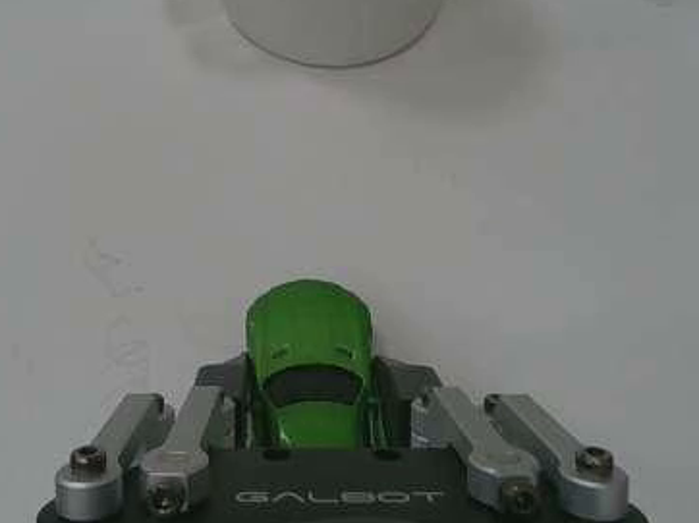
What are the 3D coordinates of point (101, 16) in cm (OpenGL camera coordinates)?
(-9.8, 9.7, -28.8)

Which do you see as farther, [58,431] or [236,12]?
[236,12]

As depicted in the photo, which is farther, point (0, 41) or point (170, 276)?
point (0, 41)

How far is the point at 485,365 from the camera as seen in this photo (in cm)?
24.2

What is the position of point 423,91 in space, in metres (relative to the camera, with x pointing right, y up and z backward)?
(0.028, 0.065, -0.289)

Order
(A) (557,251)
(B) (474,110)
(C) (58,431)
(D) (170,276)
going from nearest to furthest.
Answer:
1. (C) (58,431)
2. (D) (170,276)
3. (A) (557,251)
4. (B) (474,110)

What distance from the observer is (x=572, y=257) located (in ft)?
0.865

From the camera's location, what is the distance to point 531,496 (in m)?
0.126

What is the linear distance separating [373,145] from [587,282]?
3.40 inches

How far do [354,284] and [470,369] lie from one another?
0.045 m

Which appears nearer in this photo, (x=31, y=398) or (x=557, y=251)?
(x=31, y=398)

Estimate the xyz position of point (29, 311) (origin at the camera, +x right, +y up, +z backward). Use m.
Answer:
(-0.100, -0.016, -0.232)

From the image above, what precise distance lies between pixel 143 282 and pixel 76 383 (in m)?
0.038

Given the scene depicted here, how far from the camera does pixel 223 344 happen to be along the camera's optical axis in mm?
235

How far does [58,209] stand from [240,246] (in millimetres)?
63

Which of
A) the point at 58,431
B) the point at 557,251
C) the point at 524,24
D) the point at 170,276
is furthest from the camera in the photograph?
the point at 524,24

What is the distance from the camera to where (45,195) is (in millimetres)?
250

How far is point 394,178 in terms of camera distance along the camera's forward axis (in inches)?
10.62

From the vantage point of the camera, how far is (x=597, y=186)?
27.8 cm

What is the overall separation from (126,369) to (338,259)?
7.6 cm

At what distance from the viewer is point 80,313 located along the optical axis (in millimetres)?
233

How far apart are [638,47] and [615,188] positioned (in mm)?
72

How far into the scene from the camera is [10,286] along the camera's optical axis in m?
0.235
